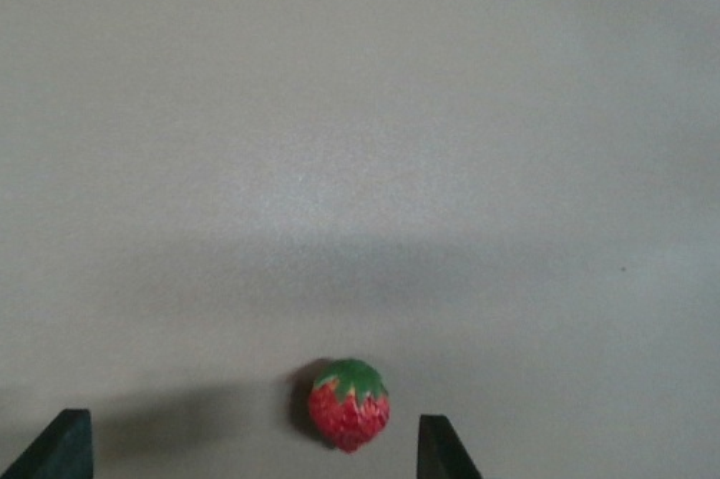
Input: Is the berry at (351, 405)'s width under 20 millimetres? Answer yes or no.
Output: no
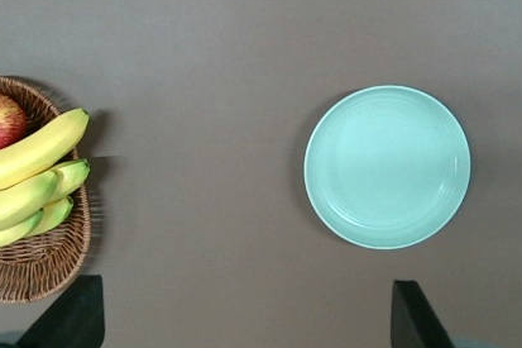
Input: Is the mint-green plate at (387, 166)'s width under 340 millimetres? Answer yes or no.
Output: yes
